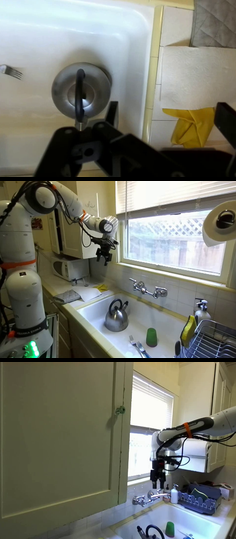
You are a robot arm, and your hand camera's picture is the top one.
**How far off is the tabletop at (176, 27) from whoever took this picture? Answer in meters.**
Depth: 0.491 m.

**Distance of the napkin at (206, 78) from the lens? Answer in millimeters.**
485 mm.

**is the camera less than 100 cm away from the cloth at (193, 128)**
Yes.

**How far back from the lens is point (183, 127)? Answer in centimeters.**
Close to 53.4 cm.

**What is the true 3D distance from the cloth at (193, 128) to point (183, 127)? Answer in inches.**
The distance is about 1.1 in.

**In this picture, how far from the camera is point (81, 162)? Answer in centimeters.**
Estimated at 11.7 cm.

